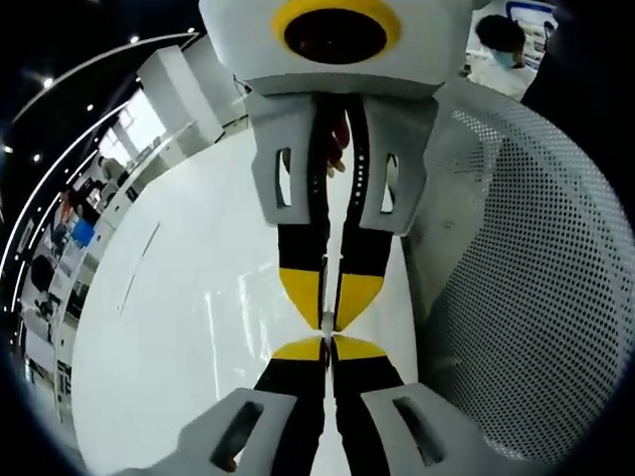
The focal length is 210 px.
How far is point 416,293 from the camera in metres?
0.197

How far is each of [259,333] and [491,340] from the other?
219mm

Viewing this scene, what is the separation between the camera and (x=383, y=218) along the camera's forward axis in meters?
0.096

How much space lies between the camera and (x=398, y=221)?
0.096 meters

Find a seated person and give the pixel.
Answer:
[498, 42]

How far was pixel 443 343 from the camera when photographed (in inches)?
5.87

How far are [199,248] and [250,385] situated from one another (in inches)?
10.07

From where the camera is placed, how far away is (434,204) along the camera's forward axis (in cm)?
19.2

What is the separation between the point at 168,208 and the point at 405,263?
0.653 m

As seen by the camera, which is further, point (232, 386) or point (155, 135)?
point (155, 135)

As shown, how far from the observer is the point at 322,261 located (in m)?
0.112

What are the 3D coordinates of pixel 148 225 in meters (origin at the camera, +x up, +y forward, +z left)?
(0.042, 0.534, 0.554)

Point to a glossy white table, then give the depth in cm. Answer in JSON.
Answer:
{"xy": [187, 328], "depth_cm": 24.0}

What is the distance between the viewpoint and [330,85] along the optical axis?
0.066m

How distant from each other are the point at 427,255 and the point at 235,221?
30.0 cm

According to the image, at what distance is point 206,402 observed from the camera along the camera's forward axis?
0.167m

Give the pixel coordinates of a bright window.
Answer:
(137, 128)

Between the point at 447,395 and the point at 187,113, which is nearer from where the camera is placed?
the point at 447,395

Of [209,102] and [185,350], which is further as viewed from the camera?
[209,102]

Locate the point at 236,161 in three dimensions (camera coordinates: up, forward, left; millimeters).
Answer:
(213, 537, 226)
